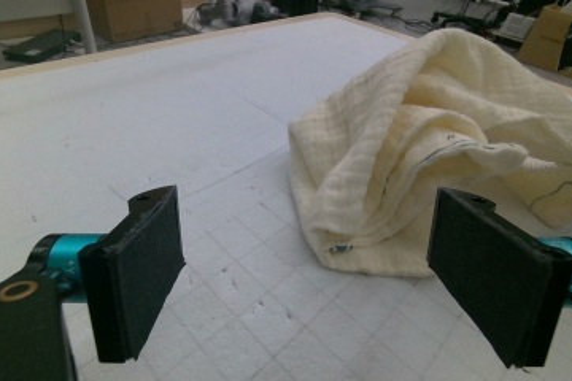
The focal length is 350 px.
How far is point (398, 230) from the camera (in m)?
0.189
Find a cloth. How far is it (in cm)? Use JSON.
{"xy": [429, 134], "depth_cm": 16.7}
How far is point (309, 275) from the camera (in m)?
0.172
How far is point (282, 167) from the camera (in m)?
0.239
